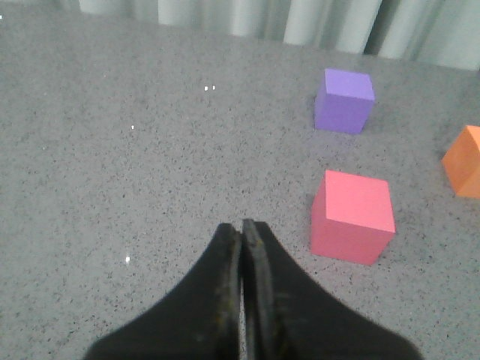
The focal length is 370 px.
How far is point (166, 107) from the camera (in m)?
0.499
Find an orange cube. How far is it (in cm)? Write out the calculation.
Pixel: (460, 161)
Edge pixels: (460, 133), (460, 196)
Apparent size = 196 − 133 = 63 px
True size ≈ 7.4 cm
Depth = focal length × true size ÷ apparent size = 370 × 7.4 ÷ 63 = 43.5 cm
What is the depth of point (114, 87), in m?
0.519
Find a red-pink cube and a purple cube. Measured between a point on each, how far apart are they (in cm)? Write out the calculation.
Red-pink cube: at (352, 211), depth ≈ 32.8 cm
Purple cube: at (346, 97), depth ≈ 45.8 cm
Offset in the image plane ≈ 12.9 cm
Depth offset = 45.8 − 32.8 = 13.0 cm
Distance = √(offset in the image plane² + depth offset²) = √(12.9² + 13.0²) = 18.3 cm
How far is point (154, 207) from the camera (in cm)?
38.3
